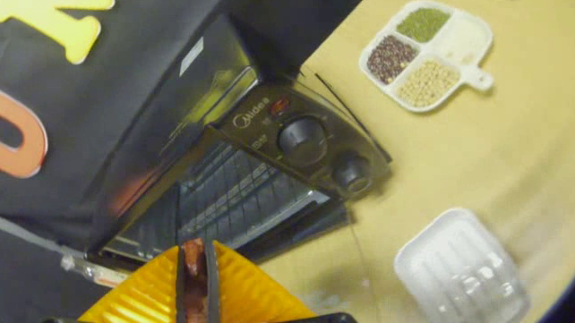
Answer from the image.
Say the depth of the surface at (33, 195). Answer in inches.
22.7 inches.
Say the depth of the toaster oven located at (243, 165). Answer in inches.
16.5 inches.
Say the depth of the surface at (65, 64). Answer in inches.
17.0 inches.
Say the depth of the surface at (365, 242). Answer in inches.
11.4 inches.
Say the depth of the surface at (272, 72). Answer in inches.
7.6 inches.
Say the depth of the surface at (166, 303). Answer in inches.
3.3 inches.
